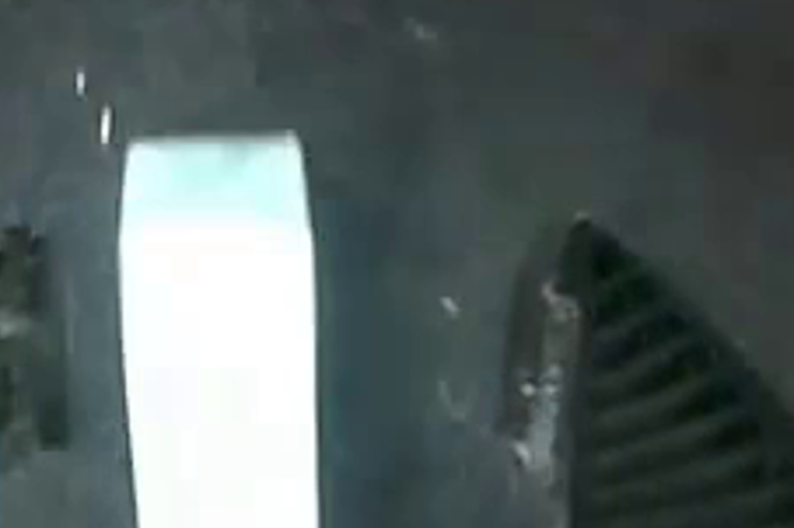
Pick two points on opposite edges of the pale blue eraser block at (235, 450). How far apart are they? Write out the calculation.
Physical size ≈ 1.7 cm
Endpoints: (130, 453), (319, 448)
Size in the image = √((319 − 130)² + (453 − 448)²) = 189 px
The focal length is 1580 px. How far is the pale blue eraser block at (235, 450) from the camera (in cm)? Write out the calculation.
Depth = focal length × physical size ÷ size in the image = 1580 × 1.7 ÷ 189 = 14.2 cm
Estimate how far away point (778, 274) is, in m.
0.154
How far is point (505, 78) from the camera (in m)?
0.146
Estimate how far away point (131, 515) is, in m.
0.169
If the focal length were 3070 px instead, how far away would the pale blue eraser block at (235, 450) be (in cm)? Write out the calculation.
Depth = focal length × physical size ÷ size in the image = 3070 × 1.7 ÷ 189 = 27.6 cm
